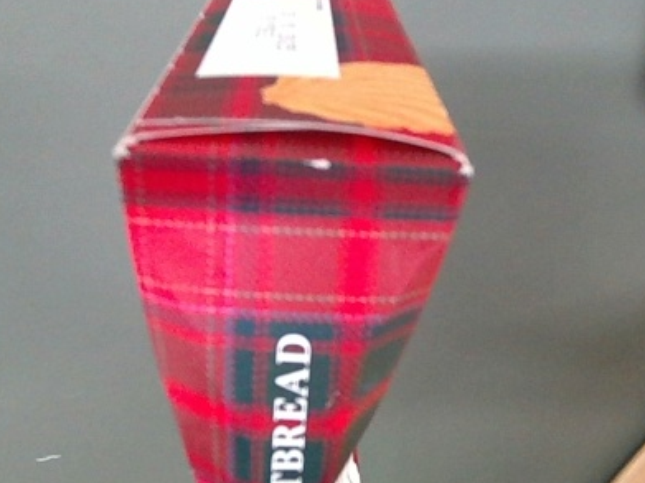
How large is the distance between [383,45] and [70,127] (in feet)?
1.47

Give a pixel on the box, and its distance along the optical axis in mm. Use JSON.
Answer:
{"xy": [292, 297], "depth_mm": 72}

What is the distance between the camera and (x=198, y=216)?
70 millimetres

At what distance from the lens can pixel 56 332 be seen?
57.4 cm

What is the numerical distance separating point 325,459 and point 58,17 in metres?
0.46

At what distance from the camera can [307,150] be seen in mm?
68

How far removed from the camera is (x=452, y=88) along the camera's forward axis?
18.50 inches

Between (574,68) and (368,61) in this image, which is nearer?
(368,61)

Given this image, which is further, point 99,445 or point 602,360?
point 99,445

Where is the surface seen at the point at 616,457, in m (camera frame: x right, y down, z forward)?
(0.290, 0.213, 0.620)

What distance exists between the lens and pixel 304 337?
0.07 meters

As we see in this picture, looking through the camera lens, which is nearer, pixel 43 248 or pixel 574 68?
pixel 574 68

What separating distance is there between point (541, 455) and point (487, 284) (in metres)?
0.21

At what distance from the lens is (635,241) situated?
1.703 ft

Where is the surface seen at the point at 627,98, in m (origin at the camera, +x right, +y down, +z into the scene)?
(0.225, -0.106, 0.469)

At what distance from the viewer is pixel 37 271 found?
54.6 centimetres

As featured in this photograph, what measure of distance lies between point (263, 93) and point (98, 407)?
23.56 inches

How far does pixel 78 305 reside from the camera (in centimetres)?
56.1
